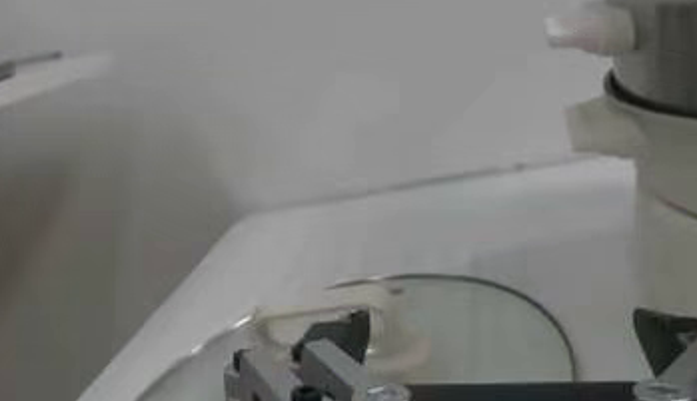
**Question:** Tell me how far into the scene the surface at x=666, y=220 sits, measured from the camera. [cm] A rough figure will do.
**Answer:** 33

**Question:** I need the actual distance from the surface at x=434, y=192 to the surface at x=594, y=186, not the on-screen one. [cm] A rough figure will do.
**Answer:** 18

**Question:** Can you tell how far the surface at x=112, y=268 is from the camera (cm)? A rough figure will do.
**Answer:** 87

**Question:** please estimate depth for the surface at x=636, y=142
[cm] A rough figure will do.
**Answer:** 33

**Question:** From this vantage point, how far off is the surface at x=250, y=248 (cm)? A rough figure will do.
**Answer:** 69

